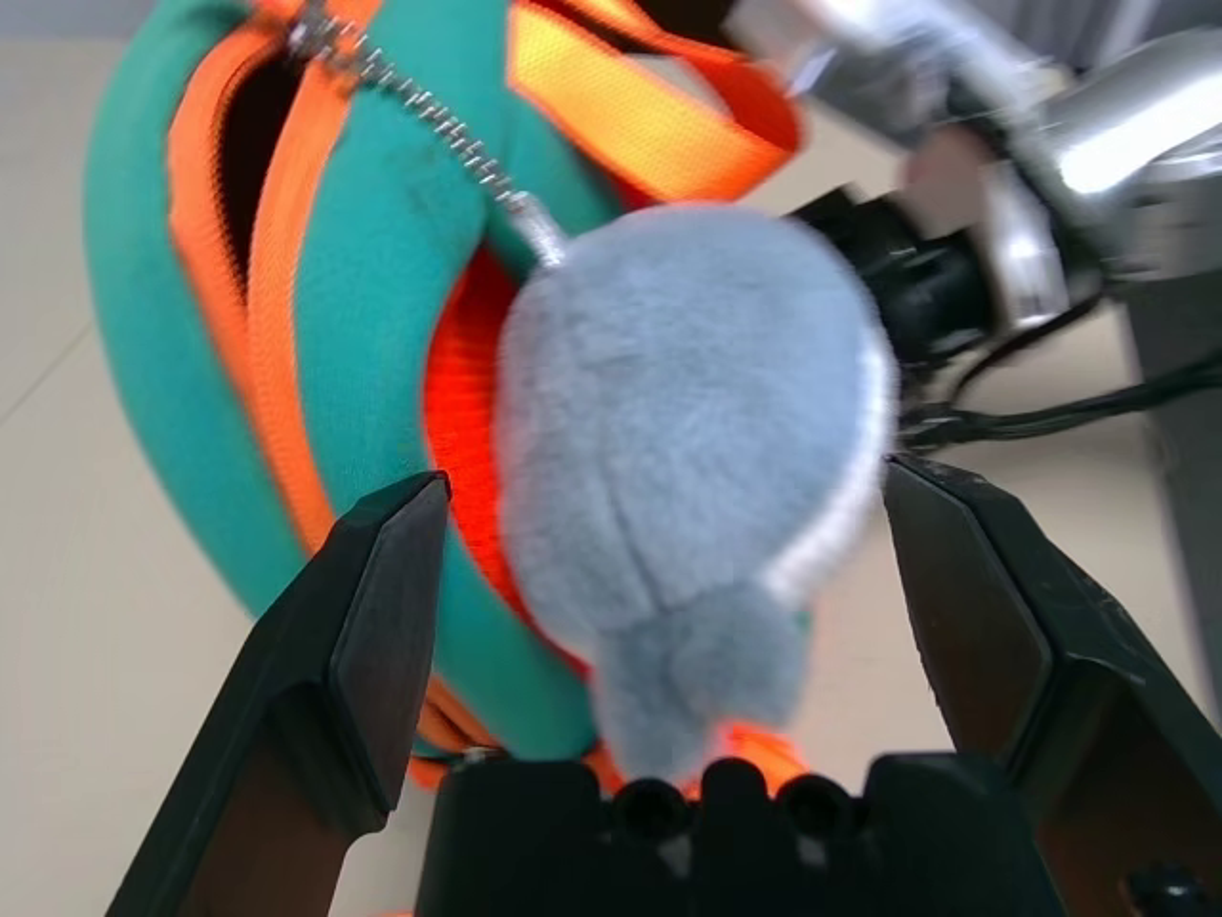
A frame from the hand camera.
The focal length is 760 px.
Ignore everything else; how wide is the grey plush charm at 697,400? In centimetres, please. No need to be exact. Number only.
6
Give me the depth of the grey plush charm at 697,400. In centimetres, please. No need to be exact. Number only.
11
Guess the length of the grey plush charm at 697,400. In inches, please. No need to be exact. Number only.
4
